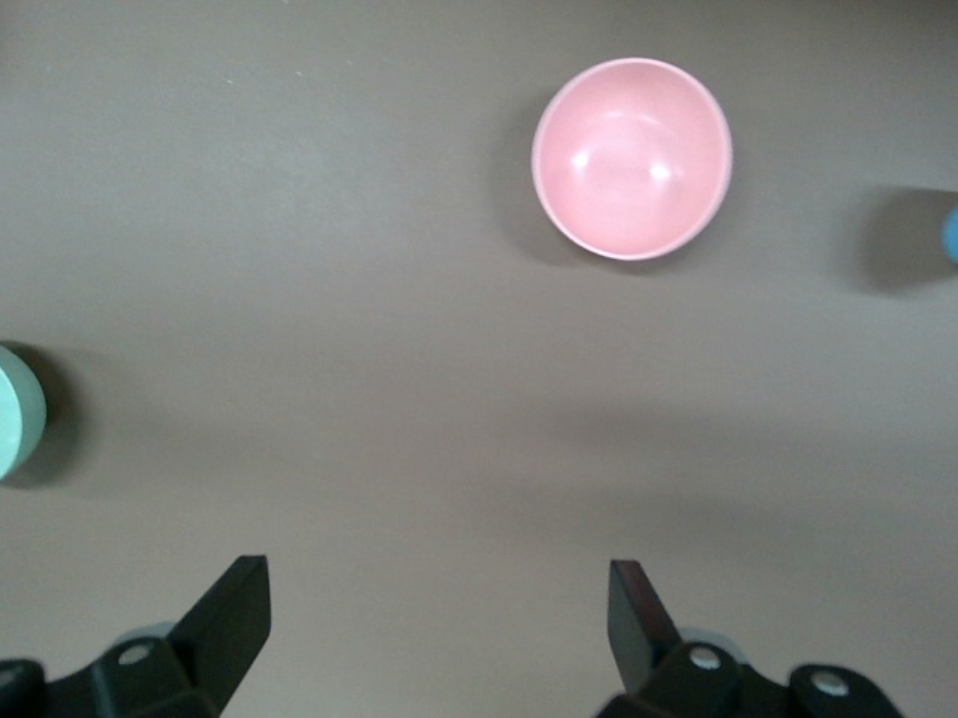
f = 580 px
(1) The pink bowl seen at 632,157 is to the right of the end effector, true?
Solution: yes
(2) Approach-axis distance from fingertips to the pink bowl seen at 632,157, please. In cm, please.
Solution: The pink bowl seen at 632,157: 30.1 cm.
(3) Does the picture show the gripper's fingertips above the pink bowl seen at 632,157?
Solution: No.
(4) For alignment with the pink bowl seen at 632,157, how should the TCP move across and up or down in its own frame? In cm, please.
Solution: Move 12.8 cm to the right and 18.2 cm up.
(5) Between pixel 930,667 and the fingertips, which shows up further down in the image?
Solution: Pixel 930,667 is further down in the image.
